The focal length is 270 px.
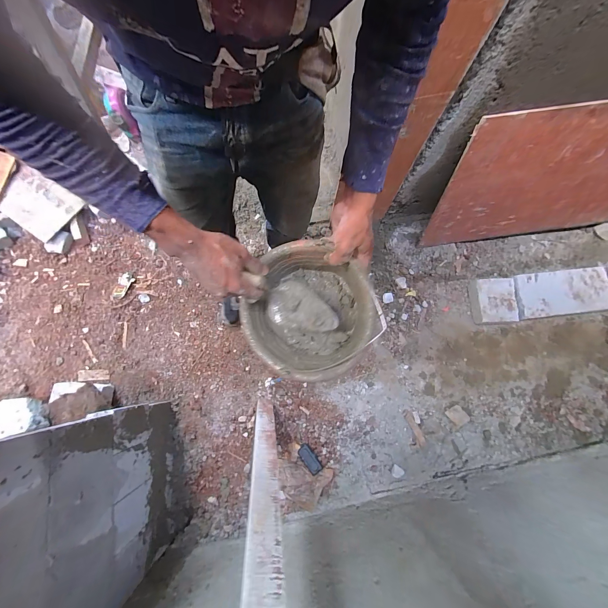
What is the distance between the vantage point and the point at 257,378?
1088 millimetres

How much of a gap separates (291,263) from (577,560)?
2.854 feet

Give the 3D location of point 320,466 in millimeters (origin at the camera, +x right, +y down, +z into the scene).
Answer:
(61, 596, 991)

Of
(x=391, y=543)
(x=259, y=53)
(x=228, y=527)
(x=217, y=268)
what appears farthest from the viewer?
(x=228, y=527)

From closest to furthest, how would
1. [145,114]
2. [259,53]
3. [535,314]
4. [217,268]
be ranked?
[259,53] < [217,268] < [145,114] < [535,314]

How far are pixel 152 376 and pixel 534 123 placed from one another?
1538 millimetres

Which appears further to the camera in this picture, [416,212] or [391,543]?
[416,212]

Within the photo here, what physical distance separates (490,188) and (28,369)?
1.884 m

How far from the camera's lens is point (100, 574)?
0.612 metres

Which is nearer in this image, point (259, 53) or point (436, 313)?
point (259, 53)

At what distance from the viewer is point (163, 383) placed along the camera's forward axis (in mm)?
1081

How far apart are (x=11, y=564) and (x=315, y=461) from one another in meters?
0.777

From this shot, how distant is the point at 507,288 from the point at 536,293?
10.9cm

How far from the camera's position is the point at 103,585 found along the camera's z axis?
0.614 metres

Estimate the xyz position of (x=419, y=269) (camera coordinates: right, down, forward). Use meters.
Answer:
(0.529, -0.158, 1.237)

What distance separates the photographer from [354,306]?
56.5cm

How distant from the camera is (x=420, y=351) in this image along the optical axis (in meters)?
1.166

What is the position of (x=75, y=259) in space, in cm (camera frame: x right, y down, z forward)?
(-99.8, -19.3, 118.0)

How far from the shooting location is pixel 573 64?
648 mm

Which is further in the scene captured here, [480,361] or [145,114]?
[480,361]

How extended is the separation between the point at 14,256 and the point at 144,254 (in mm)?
527

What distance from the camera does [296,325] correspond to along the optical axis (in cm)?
48.5

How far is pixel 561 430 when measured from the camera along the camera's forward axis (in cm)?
102.7
